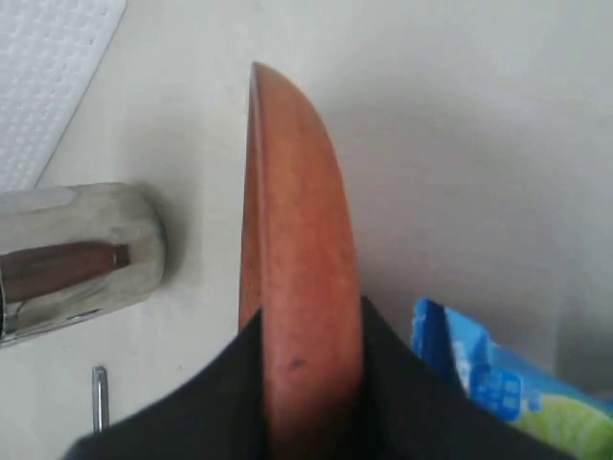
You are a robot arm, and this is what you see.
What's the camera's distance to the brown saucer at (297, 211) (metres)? 0.080m.
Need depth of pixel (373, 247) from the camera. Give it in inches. 6.7in.
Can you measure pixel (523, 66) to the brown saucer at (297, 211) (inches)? 3.6in.
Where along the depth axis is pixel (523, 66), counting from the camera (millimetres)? 133mm.
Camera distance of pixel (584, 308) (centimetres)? 13.3cm.
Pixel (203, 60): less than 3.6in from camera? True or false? False.
